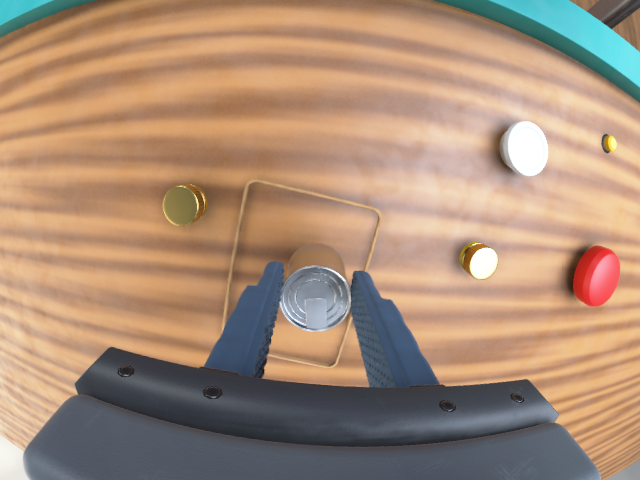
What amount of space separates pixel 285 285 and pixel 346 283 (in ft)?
0.130

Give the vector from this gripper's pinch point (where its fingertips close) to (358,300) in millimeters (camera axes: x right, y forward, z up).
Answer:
(24, -32, -6)

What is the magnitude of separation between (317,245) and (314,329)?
70 mm

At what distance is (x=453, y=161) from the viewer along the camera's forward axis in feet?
0.895

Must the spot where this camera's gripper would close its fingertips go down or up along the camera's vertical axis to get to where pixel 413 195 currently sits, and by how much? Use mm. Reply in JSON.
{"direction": "up", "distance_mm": 71}

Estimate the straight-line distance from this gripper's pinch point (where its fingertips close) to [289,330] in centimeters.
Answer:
12.8

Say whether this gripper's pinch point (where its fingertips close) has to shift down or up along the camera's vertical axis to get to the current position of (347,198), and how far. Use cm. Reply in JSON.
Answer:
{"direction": "up", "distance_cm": 6.7}

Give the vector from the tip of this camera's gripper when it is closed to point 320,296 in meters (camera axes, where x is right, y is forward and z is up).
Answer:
(0.002, -0.005, -0.008)

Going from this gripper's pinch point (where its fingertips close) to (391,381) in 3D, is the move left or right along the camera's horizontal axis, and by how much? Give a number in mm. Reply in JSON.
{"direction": "right", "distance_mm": 26}

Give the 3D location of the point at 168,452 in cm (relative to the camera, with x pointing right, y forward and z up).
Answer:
(-2.8, 4.3, -4.0)

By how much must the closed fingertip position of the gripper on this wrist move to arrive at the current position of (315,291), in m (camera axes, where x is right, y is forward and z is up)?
(-0.001, -0.006, -0.005)

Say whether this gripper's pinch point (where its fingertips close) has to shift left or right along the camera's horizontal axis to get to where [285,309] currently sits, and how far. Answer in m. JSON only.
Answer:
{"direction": "left", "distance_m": 0.021}

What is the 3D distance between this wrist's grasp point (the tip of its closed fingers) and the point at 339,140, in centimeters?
13.6

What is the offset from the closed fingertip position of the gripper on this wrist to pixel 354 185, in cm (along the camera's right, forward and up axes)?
(3.4, 7.2, 7.9)

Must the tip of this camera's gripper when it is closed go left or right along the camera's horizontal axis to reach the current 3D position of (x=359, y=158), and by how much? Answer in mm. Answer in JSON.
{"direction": "right", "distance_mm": 38}

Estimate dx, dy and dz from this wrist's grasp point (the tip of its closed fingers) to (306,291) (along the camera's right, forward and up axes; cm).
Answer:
(-0.7, -0.6, -0.5)

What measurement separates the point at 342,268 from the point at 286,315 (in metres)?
0.053

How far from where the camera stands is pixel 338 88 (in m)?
0.258

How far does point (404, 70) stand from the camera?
0.253 metres

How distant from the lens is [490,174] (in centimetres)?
27.5
